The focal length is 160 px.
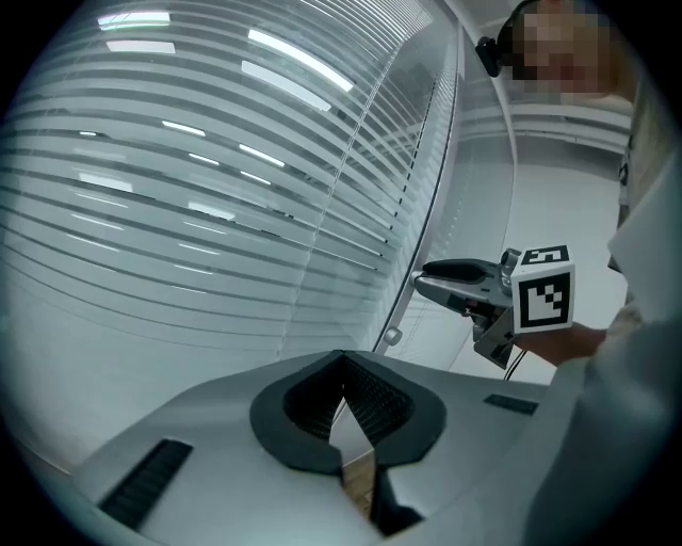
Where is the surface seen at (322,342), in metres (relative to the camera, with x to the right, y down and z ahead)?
(-0.035, 0.123, 0.268)

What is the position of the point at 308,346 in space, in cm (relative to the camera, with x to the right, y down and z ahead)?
(-5.7, 12.4, 25.5)

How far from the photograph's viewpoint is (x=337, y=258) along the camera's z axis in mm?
238

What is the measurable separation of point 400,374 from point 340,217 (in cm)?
20.2

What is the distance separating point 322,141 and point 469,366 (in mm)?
1570

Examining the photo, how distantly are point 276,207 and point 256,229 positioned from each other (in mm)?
36

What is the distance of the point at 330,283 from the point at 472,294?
19.2 centimetres

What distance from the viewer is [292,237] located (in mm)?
197

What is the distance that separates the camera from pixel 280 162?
162mm

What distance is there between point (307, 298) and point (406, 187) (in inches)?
10.18

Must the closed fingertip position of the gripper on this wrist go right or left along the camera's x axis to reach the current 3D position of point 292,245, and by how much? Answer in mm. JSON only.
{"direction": "left", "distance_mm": 72}

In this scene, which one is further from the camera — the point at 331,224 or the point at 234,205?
the point at 331,224

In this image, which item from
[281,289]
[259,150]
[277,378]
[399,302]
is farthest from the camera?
[399,302]

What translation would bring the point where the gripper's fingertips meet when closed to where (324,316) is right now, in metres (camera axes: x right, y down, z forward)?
(-0.037, 0.017, 0.145)

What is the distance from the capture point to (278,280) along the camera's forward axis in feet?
0.666

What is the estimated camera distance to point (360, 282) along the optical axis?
27.2cm

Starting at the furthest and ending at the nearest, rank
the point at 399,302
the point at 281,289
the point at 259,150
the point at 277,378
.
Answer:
the point at 399,302 → the point at 281,289 → the point at 259,150 → the point at 277,378

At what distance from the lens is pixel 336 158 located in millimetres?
192

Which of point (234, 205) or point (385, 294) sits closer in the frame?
point (234, 205)

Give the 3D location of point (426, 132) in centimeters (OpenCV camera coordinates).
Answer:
(17.2, -28.7, 24.4)

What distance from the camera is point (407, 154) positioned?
9.65 inches

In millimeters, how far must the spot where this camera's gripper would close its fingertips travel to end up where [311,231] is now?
153

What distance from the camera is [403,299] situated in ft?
0.948

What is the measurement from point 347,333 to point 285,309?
13.2 centimetres

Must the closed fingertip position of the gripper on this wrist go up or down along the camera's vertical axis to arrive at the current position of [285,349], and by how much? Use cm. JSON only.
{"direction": "down", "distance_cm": 6.9}

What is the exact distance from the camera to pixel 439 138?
24.4cm

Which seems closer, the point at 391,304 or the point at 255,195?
the point at 255,195
